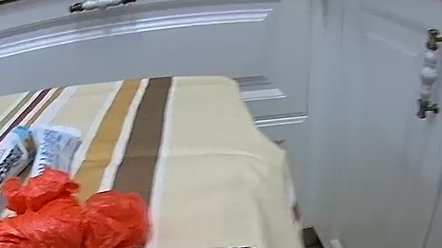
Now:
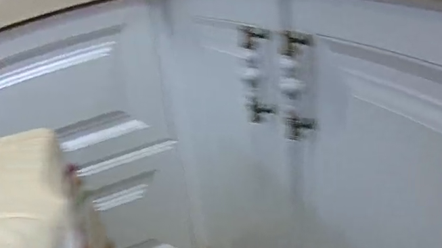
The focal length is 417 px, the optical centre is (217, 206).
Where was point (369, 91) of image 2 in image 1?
out of view
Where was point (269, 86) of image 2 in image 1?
[439, 88]
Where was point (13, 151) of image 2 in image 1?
[203, 92]
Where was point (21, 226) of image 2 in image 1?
[253, 166]
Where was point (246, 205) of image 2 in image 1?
[375, 192]
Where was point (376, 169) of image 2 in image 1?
out of view
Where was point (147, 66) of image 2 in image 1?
[298, 40]
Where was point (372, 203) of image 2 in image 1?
out of view
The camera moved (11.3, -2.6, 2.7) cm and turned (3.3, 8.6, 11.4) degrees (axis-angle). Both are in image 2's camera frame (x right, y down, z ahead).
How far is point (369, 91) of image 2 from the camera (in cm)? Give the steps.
In image 1: out of view, so can't triangulate
Depth by eye ≈ 32.8 cm
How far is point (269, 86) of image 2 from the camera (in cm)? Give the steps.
In image 1: (439, 88)
Lens distortion: too large to triangulate
Depth by eye ≈ 46.1 cm
